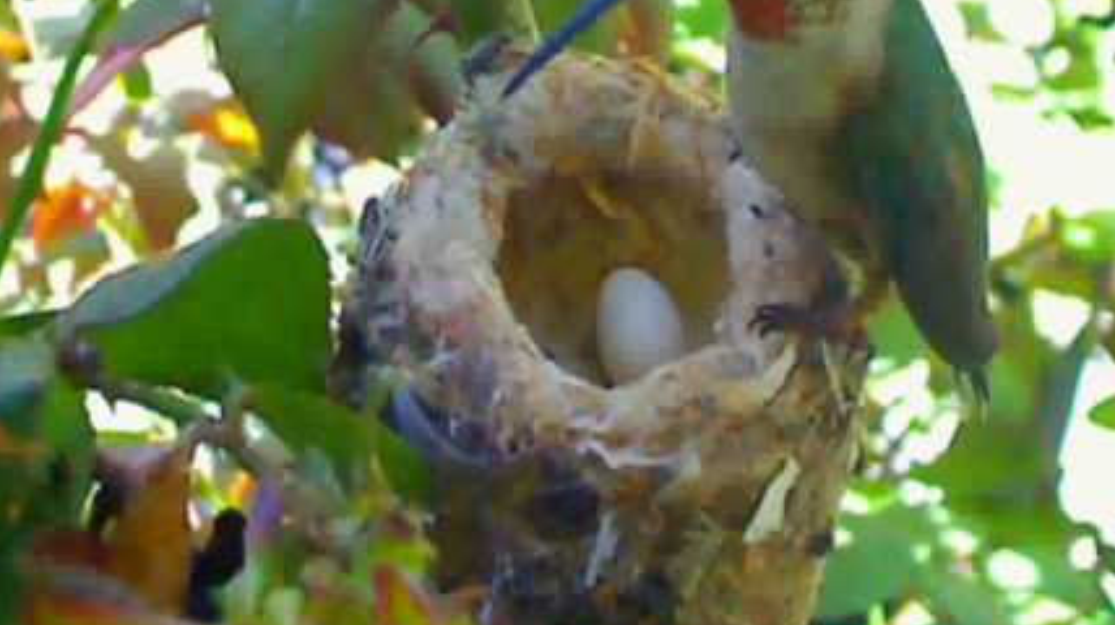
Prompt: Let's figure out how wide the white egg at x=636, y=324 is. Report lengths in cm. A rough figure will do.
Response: 1 cm

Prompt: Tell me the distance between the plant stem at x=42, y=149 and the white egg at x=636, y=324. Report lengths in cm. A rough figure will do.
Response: 8 cm

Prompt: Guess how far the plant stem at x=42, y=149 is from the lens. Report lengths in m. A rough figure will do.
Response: 0.36 m

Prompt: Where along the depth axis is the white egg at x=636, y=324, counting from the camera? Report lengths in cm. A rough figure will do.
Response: 41 cm

